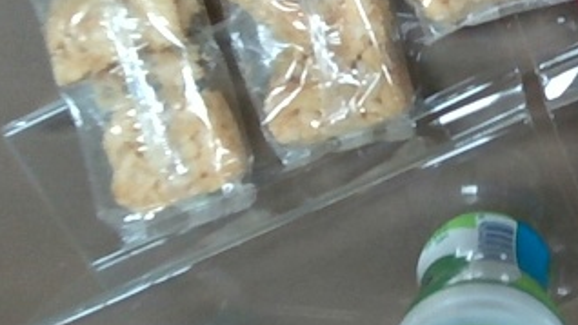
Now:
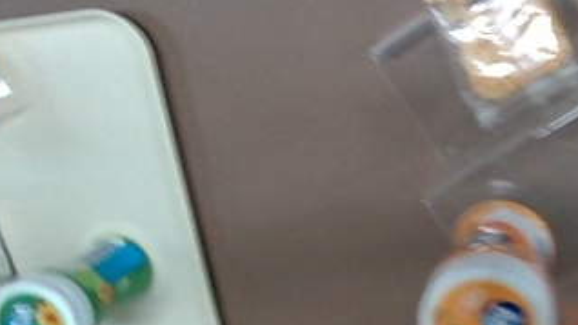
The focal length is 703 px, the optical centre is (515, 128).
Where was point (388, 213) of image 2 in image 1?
[37, 315]
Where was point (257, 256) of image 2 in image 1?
out of view
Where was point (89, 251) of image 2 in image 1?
out of view
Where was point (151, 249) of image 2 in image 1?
out of view
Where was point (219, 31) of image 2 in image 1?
out of view
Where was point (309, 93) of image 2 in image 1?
out of view
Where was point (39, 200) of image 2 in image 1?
out of view
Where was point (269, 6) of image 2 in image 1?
out of view
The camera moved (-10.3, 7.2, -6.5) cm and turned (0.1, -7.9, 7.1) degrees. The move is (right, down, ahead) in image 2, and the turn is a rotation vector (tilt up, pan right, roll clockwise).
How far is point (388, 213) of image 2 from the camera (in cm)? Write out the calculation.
Same point in image 1: (37, 315)
Lens distortion: too large to triangulate
Depth by eye ≈ 46.7 cm
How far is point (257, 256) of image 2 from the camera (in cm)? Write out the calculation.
Same point in image 1: out of view, so can't triangulate
Depth by eye ≈ 48.4 cm
